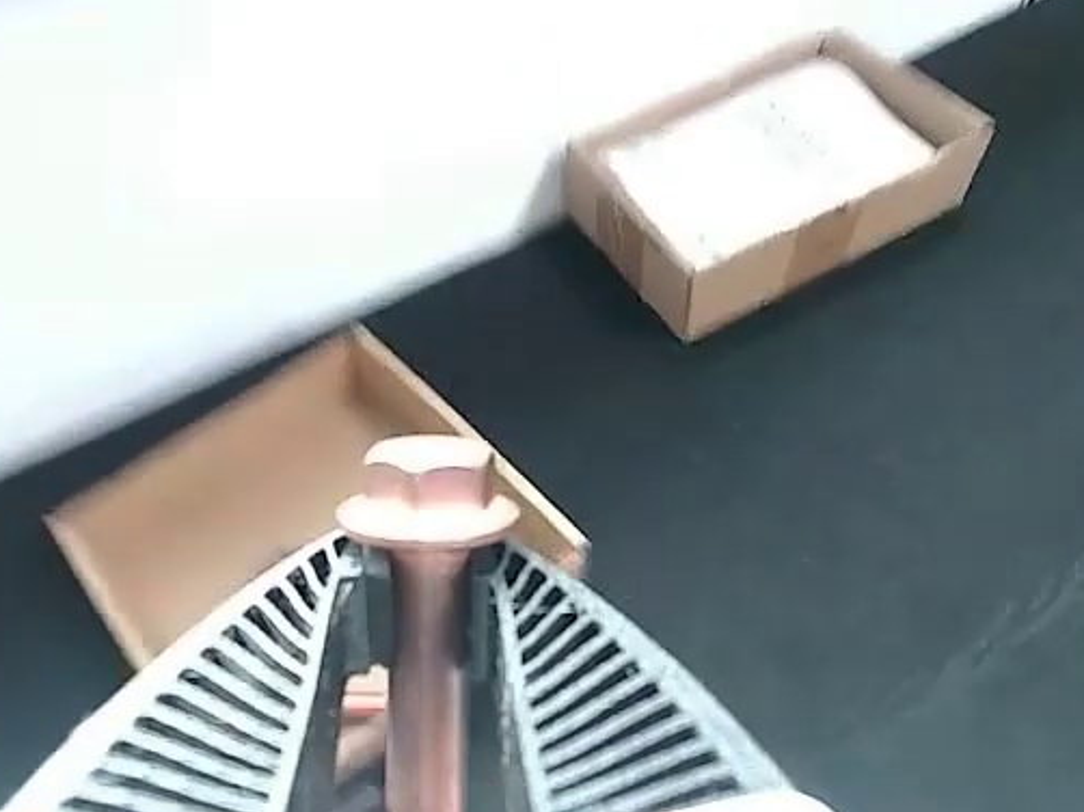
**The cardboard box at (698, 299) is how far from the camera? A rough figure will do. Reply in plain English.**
Measured from the camera, the cardboard box at (698, 299) is 48 cm away.

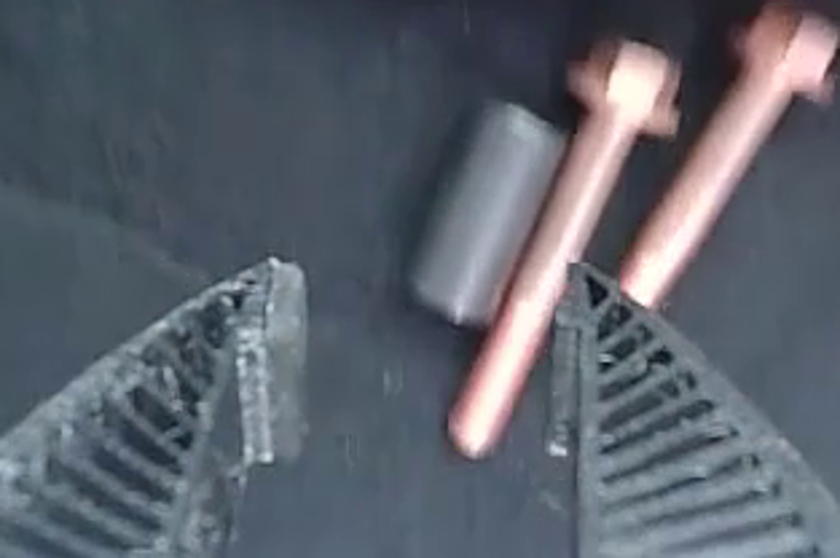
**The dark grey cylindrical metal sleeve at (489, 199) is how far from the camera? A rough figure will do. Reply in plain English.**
Measured from the camera, the dark grey cylindrical metal sleeve at (489, 199) is 22 cm away.

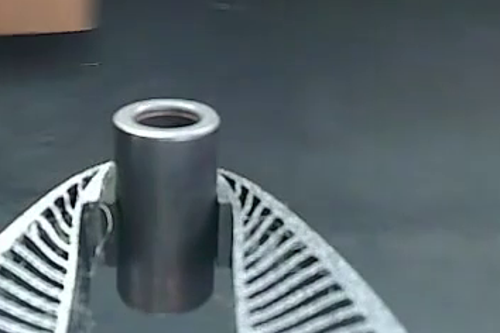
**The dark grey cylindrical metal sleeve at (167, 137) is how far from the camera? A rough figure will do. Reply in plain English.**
Measured from the camera, the dark grey cylindrical metal sleeve at (167, 137) is 12 cm away.

